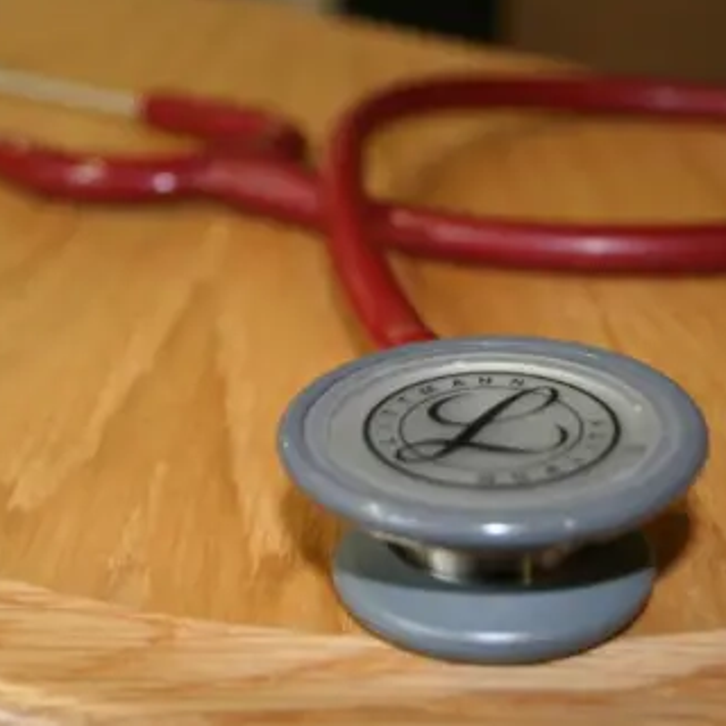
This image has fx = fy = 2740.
- how far the spot at pixel (x=205, y=123) from the stethoscope bell at (x=493, y=488)
- 6.8 in
- Please report the distance between the lens and the littmann logo.
- 12.4 in
- If you stretched a string from the spot at pixel (x=166, y=221) straight to the littmann logo at (x=491, y=429), how long would it be?
- 5.0 in
- What distance separates the spot at pixel (x=166, y=221) from the camera?
- 16.9 in
- How far away from the viewer does the stethoscope bell at (x=493, y=488) sit?
- 11.8 in
- Where along the depth axis is the spot at pixel (x=205, y=123), counting from the camera?
- 18.2 in
- Which one is closer up, the spot at pixel (x=250, y=193) or the spot at pixel (x=196, y=436)?
- the spot at pixel (x=196, y=436)
- What's the spatial distance between the spot at pixel (x=196, y=436) and the spot at pixel (x=250, y=193)?
- 3.1 in
